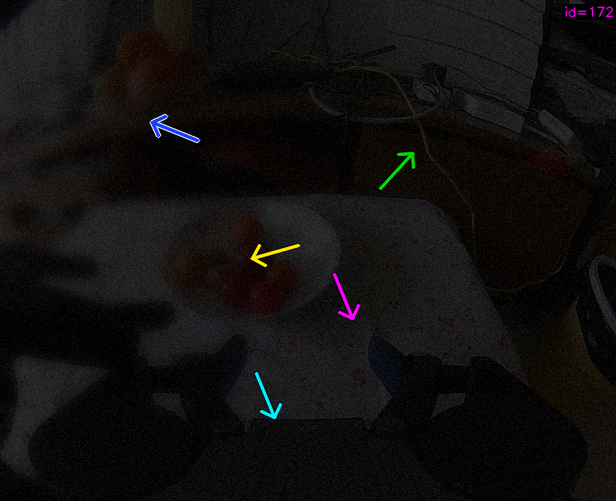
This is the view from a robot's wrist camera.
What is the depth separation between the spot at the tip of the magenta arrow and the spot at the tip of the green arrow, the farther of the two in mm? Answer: 80 millimeters
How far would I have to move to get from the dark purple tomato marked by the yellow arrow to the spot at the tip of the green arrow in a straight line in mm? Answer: 252 millimeters
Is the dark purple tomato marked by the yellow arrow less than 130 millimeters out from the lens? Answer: no
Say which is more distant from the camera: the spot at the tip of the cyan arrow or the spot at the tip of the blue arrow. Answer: the spot at the tip of the blue arrow
